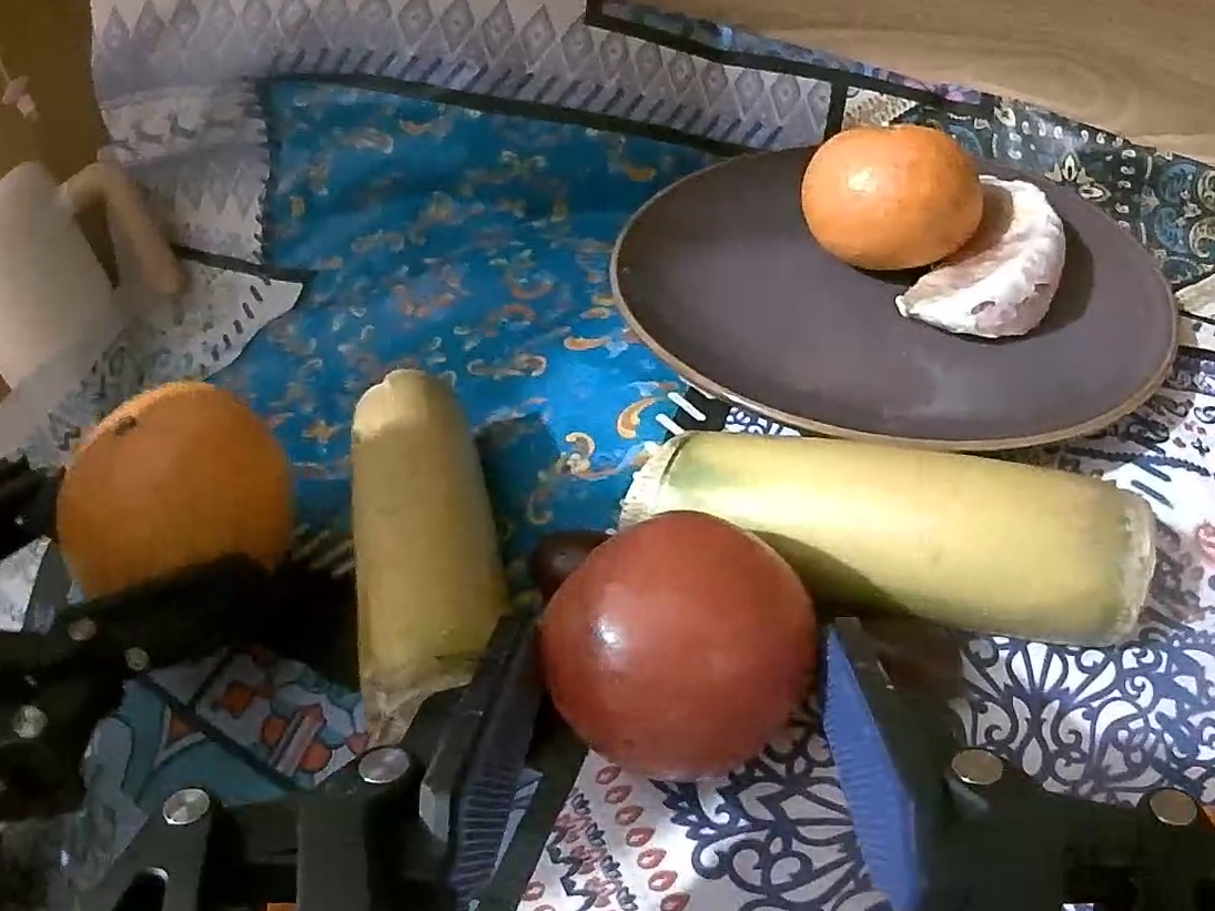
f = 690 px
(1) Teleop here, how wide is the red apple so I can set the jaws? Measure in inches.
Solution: 1.8 inches
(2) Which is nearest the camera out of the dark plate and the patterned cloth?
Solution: the patterned cloth
